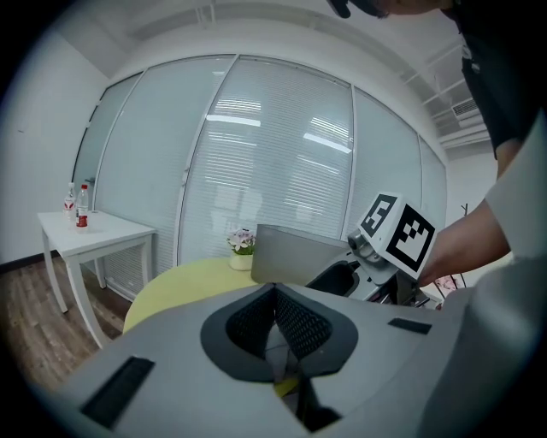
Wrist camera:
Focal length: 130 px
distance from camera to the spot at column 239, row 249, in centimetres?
About 55.3 cm

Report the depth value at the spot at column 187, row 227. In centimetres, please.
About 74.2 cm

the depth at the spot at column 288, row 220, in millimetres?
About 809 mm

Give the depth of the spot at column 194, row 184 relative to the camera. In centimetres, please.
About 72.7 cm

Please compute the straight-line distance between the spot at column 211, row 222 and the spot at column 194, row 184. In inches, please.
About 10.7 in

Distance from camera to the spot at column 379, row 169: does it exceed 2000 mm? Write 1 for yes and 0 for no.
0

